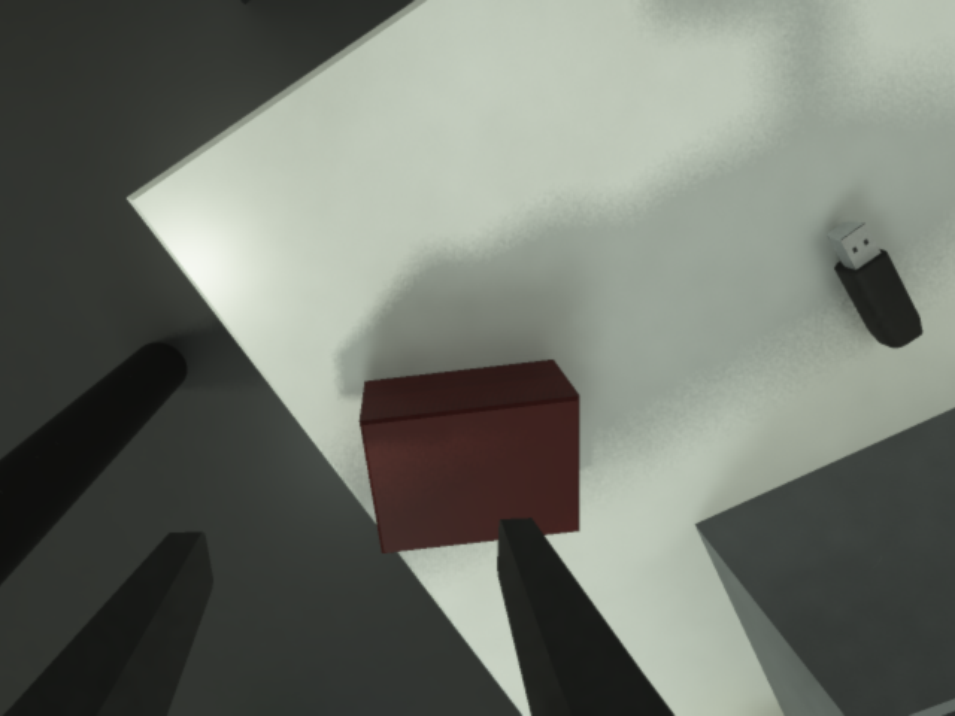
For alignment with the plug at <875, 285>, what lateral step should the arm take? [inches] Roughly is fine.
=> Estimate: 6 inches right.
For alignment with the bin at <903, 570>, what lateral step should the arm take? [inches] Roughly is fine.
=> Estimate: 6 inches right.
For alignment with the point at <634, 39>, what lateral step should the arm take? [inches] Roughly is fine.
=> Estimate: 3 inches right.
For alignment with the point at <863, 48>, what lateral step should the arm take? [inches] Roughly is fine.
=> Estimate: 6 inches right.
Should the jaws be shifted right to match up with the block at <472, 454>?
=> yes
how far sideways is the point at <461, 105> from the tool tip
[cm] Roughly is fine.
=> It's 3 centimetres right.
